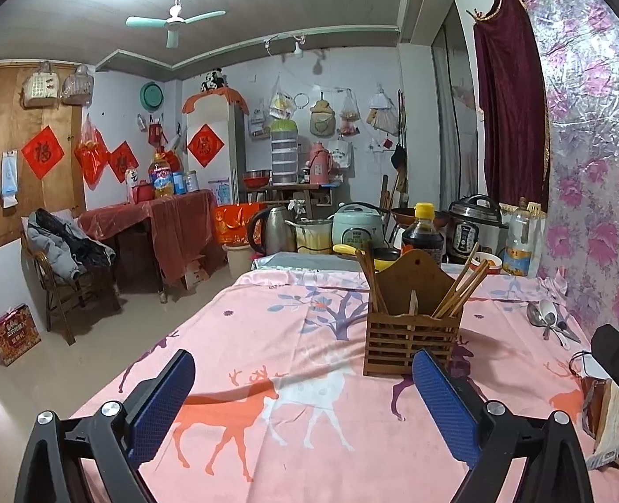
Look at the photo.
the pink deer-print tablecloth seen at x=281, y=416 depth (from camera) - 0.32 m
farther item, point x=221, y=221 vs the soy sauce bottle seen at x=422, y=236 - point x=221, y=221
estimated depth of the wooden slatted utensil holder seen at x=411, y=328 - 0.37 m
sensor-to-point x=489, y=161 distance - 1.00 m
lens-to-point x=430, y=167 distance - 2.17 m
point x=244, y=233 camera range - 2.18 m
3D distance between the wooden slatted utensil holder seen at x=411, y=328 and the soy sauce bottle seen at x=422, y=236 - 0.15 m
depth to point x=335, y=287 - 0.74 m
